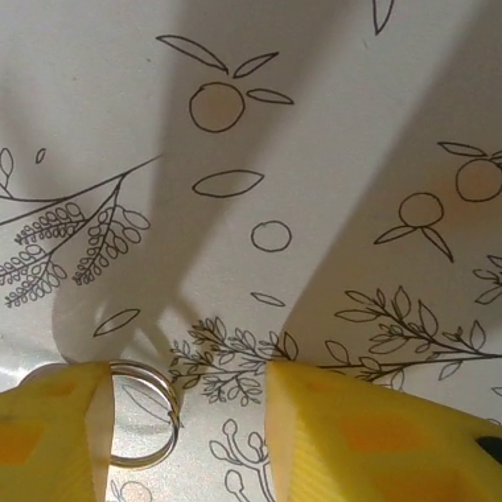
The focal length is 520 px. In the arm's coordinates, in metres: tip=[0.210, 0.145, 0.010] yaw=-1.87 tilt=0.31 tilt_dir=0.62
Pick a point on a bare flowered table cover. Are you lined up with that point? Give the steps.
Bare flowered table cover: at (202, 127)
Where the gripper would land: (191, 380)
Gap right in the picture ~ 0.002 m
Gap up in the picture ~ 0.047 m
Picture right, in the arm's axes = (cos(yaw), sin(yaw)) = (cos(-1.87), sin(-1.87)) = (-0.295, -0.956)
Picture up, in the arm's axes = (-sin(yaw), cos(yaw)) = (0.956, -0.295)
Move = gap right * picture right + gap up * picture up = 0.002 * (-0.295, -0.956) + 0.047 * (0.956, -0.295) = (0.044, -0.016) m
Target = tip + move = (0.210, 0.145) + (0.044, -0.016) = (0.254, 0.129) m
Distance to move = sqrt(0.044**2 + (-0.016)**2) = 0.047 m
Lined up (within 0.02 m)? 0.047 >= 0.02, so no
